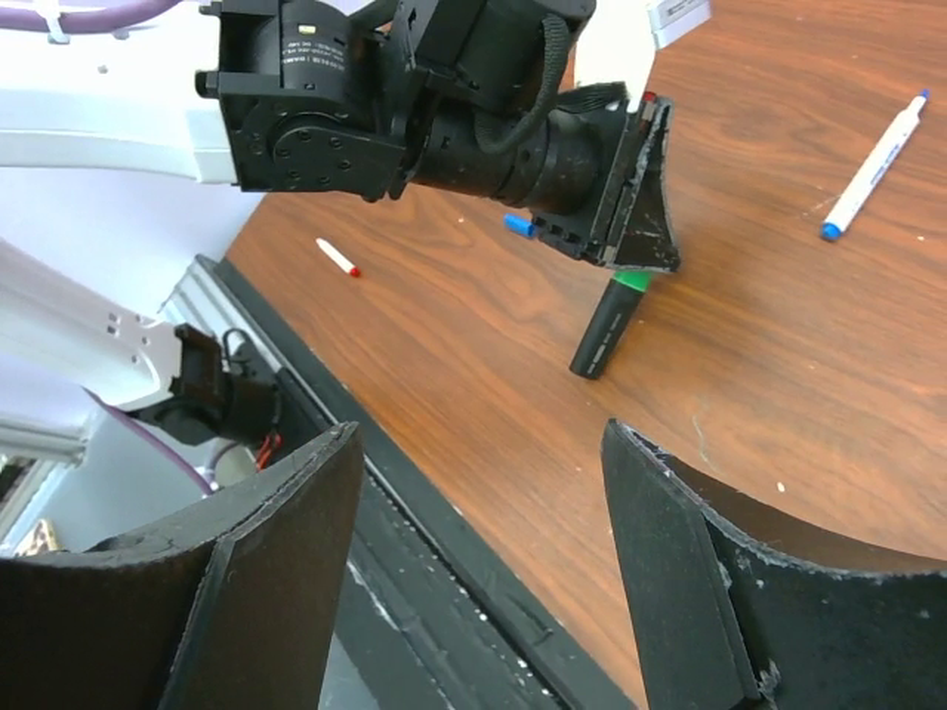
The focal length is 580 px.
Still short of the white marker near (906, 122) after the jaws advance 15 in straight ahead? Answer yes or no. No.
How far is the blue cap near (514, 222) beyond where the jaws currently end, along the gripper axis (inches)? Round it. Roughly 13 in.
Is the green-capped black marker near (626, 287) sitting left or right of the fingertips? Right.
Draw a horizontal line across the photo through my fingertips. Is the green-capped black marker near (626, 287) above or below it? Above.
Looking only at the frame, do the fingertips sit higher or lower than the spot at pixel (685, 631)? Higher.
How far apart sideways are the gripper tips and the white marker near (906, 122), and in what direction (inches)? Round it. 11 in right.
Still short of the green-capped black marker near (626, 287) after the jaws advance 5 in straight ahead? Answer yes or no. Yes.
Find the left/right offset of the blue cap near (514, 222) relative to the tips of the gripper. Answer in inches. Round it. 1 in right.
